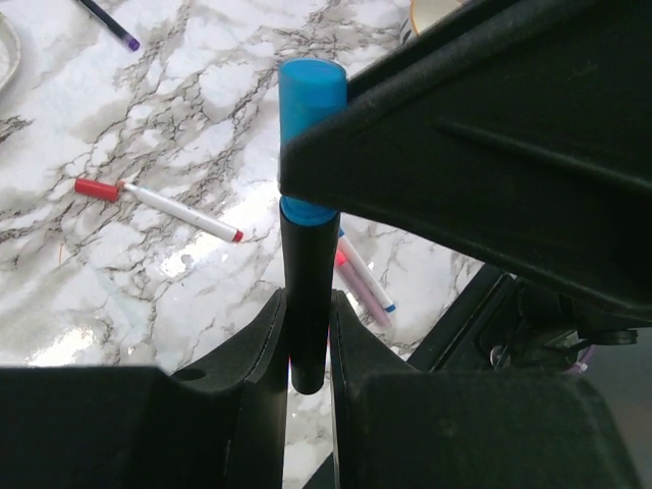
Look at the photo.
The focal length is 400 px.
How much farther into the scene does the spot at pixel <120, 46> lie than the spot at pixel <355, 319>?
(A) 16.3 inches
(B) 9.9 inches
Answer: B
How much farther into the scene does the spot at pixel <373, 59> lie than the spot at pixel <254, 324>?
(A) 15.0 inches
(B) 27.1 inches
(C) 4.6 inches
(D) 8.3 inches
Answer: A
How much farther into the scene does the spot at pixel <343, 39> lie than the spot at pixel <308, 397>?
(A) 4.7 inches
(B) 2.3 inches
(C) 0.6 inches
(D) 1.2 inches
Answer: A
Please tell me the depth of the spot at pixel <558, 101> as seen from the camera.
(A) 0.7 inches
(B) 5.2 inches
(C) 2.7 inches
(D) 1.4 inches
Answer: C
